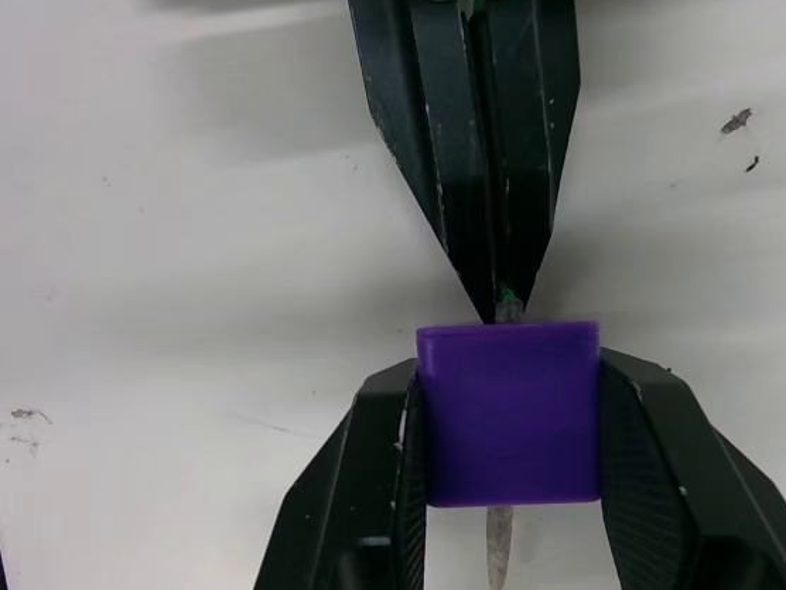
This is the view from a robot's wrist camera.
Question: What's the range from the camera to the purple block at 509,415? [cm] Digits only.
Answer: 8.4

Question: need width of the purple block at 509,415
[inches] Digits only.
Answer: 1.0

